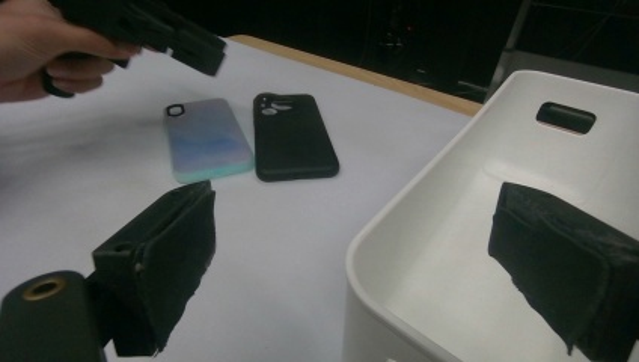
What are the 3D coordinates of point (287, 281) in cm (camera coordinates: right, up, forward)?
(-2.1, -6.6, 21.5)

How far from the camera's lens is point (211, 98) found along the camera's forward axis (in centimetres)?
42.5

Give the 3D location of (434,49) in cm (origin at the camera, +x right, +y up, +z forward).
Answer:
(67.2, 76.0, 189.3)

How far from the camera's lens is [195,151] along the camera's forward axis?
1.041 feet

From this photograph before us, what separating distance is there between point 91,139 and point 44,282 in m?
0.339

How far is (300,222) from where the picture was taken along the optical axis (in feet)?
0.846

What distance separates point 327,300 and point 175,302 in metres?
0.145

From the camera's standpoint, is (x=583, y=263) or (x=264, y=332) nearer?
(x=583, y=263)

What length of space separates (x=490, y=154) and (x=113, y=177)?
349 mm

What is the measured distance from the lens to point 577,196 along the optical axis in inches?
11.24

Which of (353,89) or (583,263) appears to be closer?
(583,263)

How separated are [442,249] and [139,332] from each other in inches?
8.47

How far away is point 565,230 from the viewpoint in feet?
0.220

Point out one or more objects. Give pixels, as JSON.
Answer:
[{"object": "bin wall", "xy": [421, 227]}]

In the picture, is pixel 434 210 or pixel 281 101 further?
pixel 281 101

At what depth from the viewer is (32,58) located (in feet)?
0.797

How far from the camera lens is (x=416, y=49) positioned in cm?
204.1

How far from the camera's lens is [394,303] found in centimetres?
20.3
